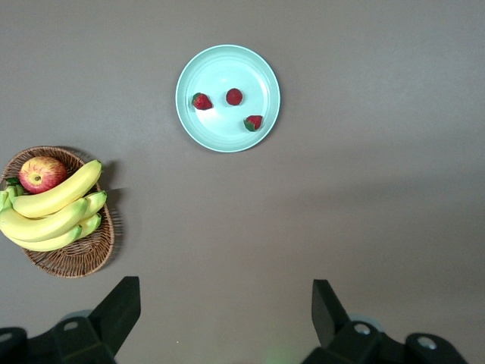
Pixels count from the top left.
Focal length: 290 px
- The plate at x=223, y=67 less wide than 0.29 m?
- yep
